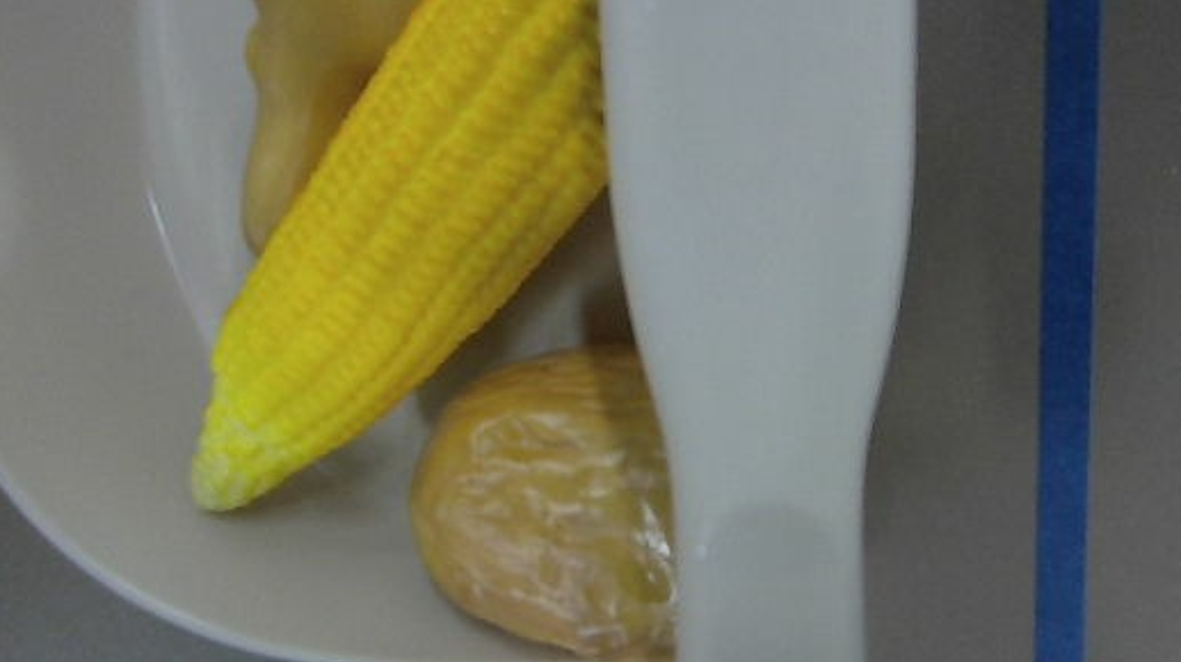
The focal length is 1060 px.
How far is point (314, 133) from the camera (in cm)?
22.4
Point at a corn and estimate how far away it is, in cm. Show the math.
Position in the image: (467, 160)
Edges: (348, 120), (548, 247)
Span in the image = sqrt((548 - 348)^2 + (247 - 120)^2) = 237 px
Actual span ≈ 4.6 cm
Depth = focal length * actual span / span in the image = 1060 * 4.6 / 237 = 20.6 cm
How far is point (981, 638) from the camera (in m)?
0.231
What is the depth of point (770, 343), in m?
0.115
